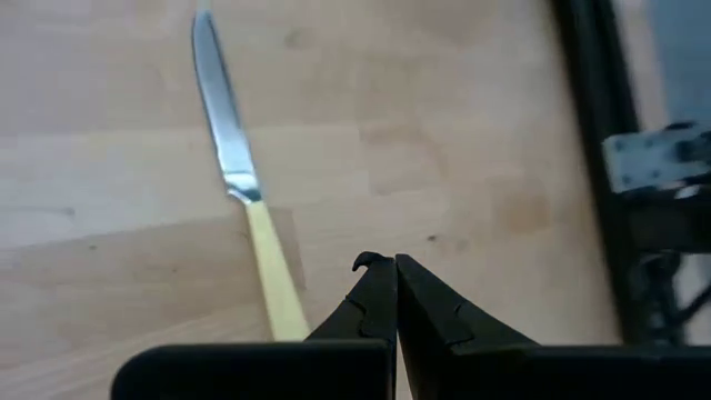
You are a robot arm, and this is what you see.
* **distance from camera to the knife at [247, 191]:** 19 cm.
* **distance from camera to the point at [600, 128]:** 32 cm.
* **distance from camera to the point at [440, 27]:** 27 cm.
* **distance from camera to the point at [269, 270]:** 19 cm.
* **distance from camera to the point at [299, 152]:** 21 cm.
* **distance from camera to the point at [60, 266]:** 15 cm.
